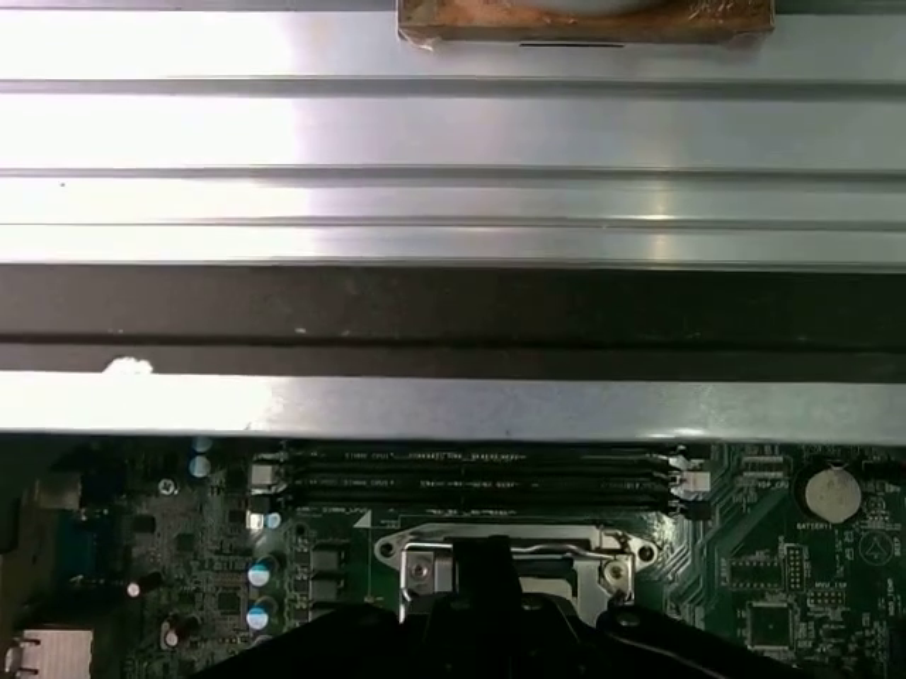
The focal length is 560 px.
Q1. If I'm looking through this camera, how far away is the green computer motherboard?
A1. ~20.3 cm

